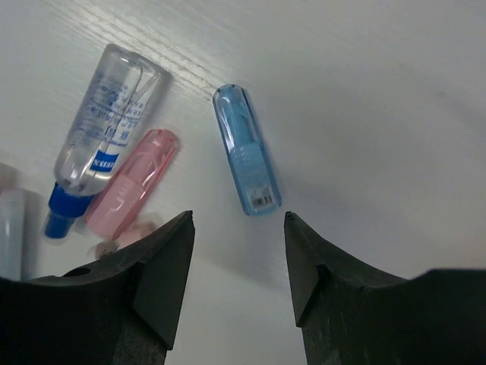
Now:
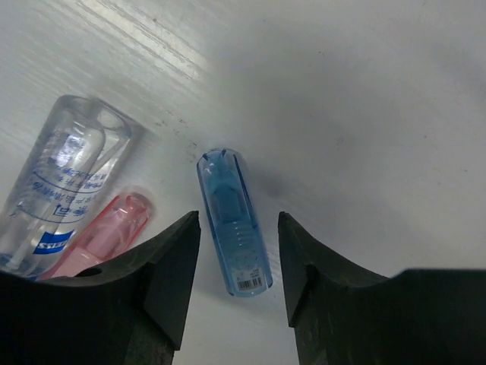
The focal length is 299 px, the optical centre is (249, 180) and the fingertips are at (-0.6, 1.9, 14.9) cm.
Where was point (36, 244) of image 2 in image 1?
[91, 161]
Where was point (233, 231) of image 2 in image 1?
[245, 153]
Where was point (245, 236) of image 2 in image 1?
[255, 157]
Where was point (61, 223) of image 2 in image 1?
[110, 144]
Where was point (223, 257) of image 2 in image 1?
[238, 176]
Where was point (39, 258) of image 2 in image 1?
[92, 180]
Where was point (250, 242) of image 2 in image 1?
[259, 162]
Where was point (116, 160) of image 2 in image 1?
[150, 94]
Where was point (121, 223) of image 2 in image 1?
[154, 152]
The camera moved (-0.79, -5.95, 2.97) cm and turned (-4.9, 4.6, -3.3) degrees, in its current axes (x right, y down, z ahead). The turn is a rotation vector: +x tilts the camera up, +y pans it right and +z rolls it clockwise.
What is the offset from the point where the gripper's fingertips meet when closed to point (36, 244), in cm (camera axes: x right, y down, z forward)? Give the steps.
In image 1: (91, 161)
Lens distortion: small
Without the rotation = (91, 161) rotated by (4.9, -4.6, 3.3) degrees = (59, 123)
Disparity in y = 123 - 244 = -121 px
Pixels from centre = 123 - 180 = -57 px
Depth = (focal length * move down - pixels from centre * move ahead) / disparity = (299 * (-5.95) - (-57) * 2.97) / (-121) = (-1779.05 - (-169.29)) / (-121) = -1609.76 / (-121) = 13.3 cm
Right of the camera: about -9.7 cm
Down from the camera: about 2.9 cm
Offset = (right, down, depth) - fingertips = (-9.7, 2.9, 13.3) - (-0.6, 1.9, 14.9) = (-9.1, 1.0, -1.6) cm
Between the fingers? no
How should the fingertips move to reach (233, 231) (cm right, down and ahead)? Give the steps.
In image 1: (245, 153)
Lens distortion: small
Without the rotation = (245, 153) rotated by (4.9, -4.6, 3.3) degrees = (223, 126)
Disparity in y = 126 - 231 = -105 px
Pixels from centre = 126 - 180 = -54 px
Depth = (focal length * move down - pixels from centre * move ahead) / disparity = (299 * (-5.95) - (-54) * 2.97) / (-105) = (-1779.05 - (-160.38)) / (-105) = -1618.67 / (-105) = 15.4 cm
Right of the camera = (x - centre x) * depth / focal length = (233 - 249) * 15.4 / 299 = -0.8 cm
Down from the camera = (y - centre y) * depth / focal length = (231 - 180) * 15.4 / 299 = 2.6 cm
Offset = (right, down, depth) - fingertips = (-0.8, 2.6, 15.4) - (-0.6, 1.9, 14.9) = (-0.2, 0.7, 0.5) cm
Between the fingers? yes
